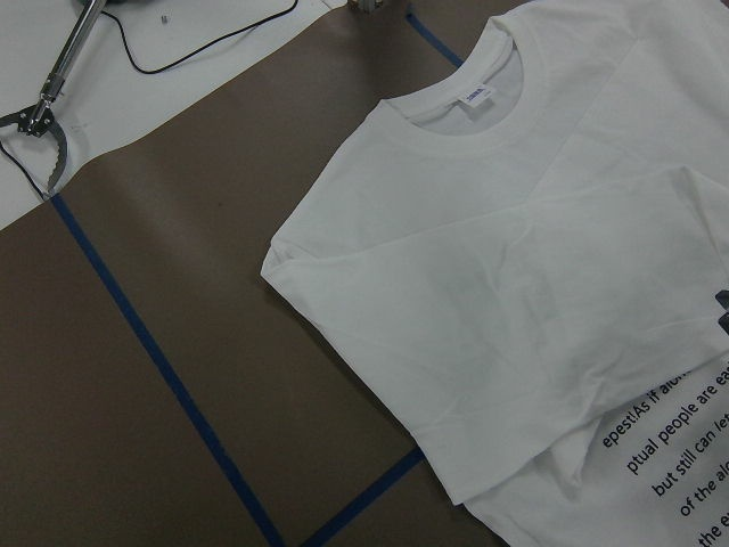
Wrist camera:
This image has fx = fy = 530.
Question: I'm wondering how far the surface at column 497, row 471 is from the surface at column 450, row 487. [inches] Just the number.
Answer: 1.4

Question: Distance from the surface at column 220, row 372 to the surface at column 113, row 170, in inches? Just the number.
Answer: 9.2

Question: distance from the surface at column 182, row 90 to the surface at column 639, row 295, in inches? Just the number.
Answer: 23.0

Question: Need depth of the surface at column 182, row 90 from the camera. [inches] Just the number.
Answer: 27.0

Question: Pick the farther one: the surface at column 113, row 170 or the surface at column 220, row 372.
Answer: surface at column 113, row 170

